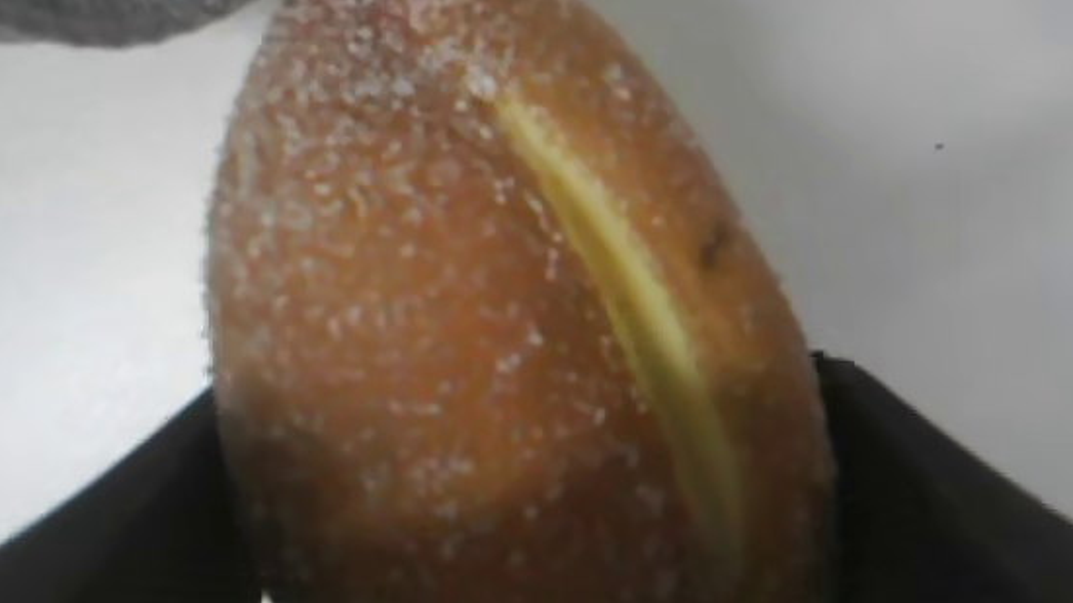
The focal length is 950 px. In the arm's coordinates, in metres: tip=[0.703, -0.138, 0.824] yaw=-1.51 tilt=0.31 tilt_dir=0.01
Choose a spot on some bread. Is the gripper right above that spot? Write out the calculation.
Bread: pixel (504, 342)
Going straight down, the gripper lands at: (537, 429)
Gap right in the image ≈ -0.004 m
Gap up in the image ≈ 0.019 m
Image right, in the arm's axes = (cos(yaw), sin(yaw)) = (cos(-1.51), sin(-1.51)) = (0.061, -0.998)
Image up, in the arm's axes = (-sin(yaw), cos(yaw)) = (0.998, 0.061)
Move = gap right × image right + gap up × image up = -0.004 × (0.061, -0.998) + 0.019 × (0.998, 0.061) = (0.019, 0.005) m
New position = tip + move = (0.703, -0.138) + (0.019, 0.005) = (0.722, -0.133) m
Distance to move = √(0.019² + 0.005²) = 0.01965 m
Lined up (within 0.02 m)? 0.01965 < 0.02, so yes
